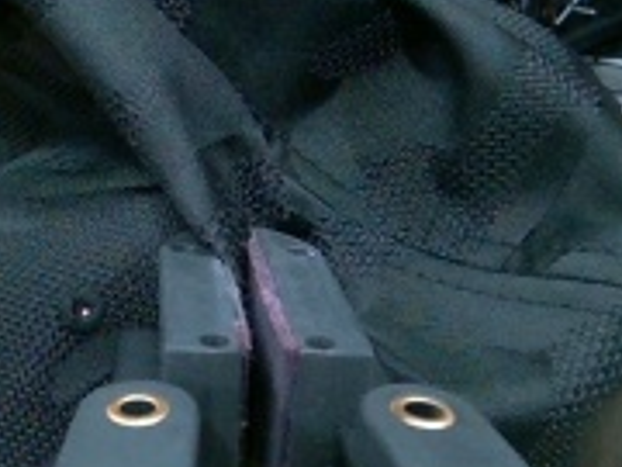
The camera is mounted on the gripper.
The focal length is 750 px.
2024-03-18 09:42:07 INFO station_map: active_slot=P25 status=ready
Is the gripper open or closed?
The gripper is nearly closed, with only a narrow gap between its jaws.

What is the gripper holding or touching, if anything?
Dark fabric, at its tips

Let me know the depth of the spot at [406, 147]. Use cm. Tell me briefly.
Roughly 13.1cm.

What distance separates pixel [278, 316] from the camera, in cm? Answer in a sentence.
I'd say 8.5cm.

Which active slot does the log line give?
The active slot is P25.

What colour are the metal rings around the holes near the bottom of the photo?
The rings are gold.

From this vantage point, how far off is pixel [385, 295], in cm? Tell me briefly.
11.2cm.

